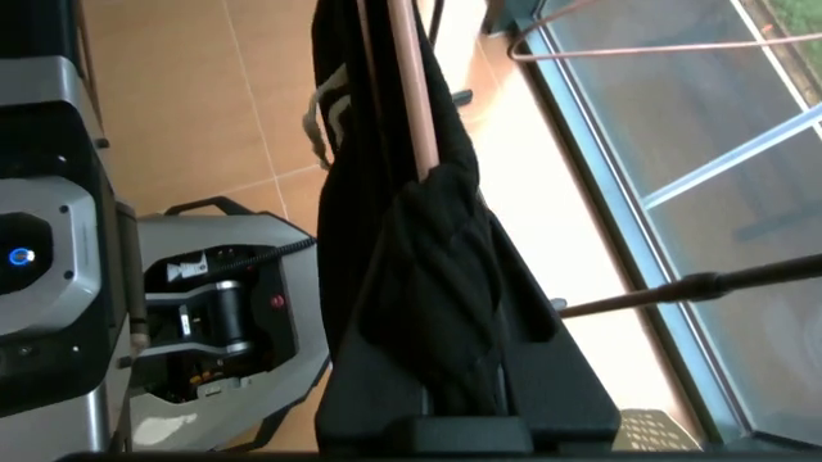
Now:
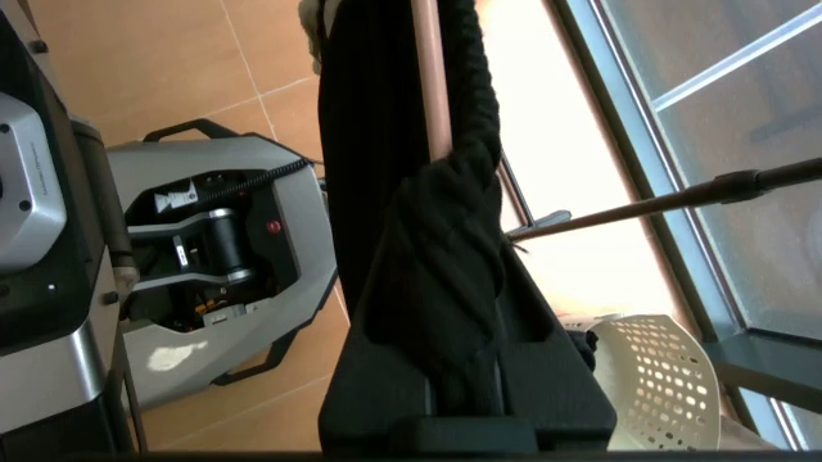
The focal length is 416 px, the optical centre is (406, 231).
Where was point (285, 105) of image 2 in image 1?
[298, 187]
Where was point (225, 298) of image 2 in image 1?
[221, 370]
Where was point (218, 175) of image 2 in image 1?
[230, 249]
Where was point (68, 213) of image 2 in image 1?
[103, 282]
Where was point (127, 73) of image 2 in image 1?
[159, 152]
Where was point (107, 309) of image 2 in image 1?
[120, 373]
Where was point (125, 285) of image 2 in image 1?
[136, 351]
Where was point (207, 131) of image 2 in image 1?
[224, 208]
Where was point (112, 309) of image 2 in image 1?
[125, 373]
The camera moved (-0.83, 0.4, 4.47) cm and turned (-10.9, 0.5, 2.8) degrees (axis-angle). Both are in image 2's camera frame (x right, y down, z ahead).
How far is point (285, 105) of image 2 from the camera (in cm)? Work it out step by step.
In image 1: (298, 187)
Lens distortion: small
Without the rotation = (298, 187) rotated by (10.9, -0.5, -2.8) degrees = (286, 110)
Parallax in y = 110 - 105 = 5 px, too small to triangulate
Depth ~ 114.2 cm
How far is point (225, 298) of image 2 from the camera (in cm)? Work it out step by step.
In image 1: (221, 370)
Lens distortion: small
Without the rotation = (221, 370) rotated by (10.9, -0.5, -2.8) degrees = (230, 295)
Parallax in x = 230 - 225 = 5 px, too small to triangulate
Depth ~ 97.2 cm
